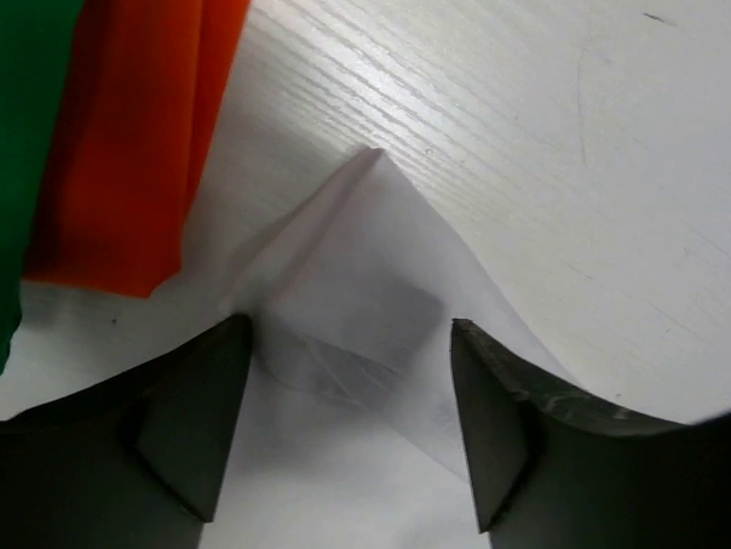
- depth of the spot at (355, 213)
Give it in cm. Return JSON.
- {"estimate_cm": 14.6}
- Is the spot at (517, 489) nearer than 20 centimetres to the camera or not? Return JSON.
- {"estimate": true}
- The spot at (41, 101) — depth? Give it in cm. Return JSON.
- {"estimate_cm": 8.5}
